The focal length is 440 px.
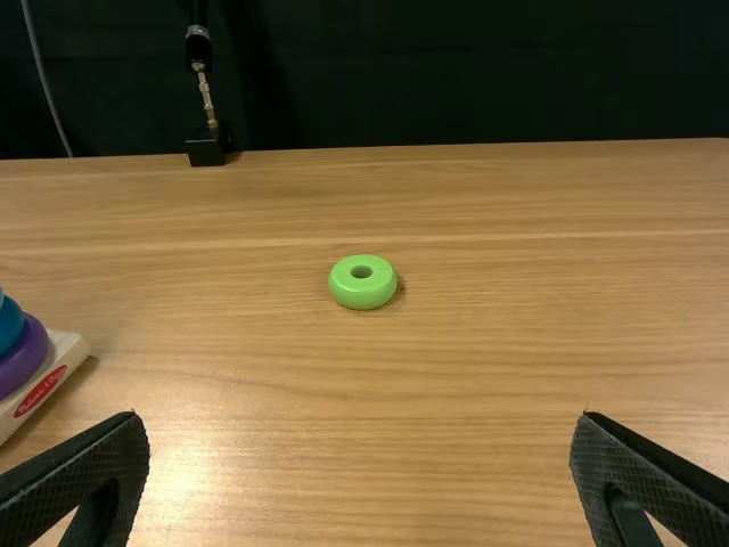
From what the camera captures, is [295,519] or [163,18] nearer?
[295,519]

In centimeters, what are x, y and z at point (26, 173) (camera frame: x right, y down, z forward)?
(-44.4, -13.7, 58.7)

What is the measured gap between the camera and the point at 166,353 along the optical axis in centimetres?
31.2

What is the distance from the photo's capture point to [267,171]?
0.554m

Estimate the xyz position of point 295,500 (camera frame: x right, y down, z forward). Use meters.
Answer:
(-0.031, 0.115, 0.224)

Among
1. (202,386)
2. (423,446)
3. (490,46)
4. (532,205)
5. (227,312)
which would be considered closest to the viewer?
(423,446)

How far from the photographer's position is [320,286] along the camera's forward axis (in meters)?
0.364

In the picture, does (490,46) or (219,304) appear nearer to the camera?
(219,304)

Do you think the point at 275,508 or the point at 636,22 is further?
the point at 636,22

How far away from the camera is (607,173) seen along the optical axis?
1.663 ft

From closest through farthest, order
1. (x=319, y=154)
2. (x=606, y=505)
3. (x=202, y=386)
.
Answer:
(x=606, y=505), (x=202, y=386), (x=319, y=154)

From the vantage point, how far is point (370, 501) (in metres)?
0.222

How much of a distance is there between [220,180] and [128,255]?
167mm

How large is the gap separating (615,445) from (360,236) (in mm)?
355

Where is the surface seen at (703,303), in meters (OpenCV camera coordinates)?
(0.259, 0.021, 0.327)

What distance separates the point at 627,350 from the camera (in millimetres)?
294

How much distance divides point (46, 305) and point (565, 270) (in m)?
0.431

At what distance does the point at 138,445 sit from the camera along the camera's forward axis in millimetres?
93

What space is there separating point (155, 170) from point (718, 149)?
716 millimetres

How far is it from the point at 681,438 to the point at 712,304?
13.7 cm

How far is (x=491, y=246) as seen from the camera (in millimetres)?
399

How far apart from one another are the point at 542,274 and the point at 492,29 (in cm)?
43.0

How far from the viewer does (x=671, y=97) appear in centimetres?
64.4
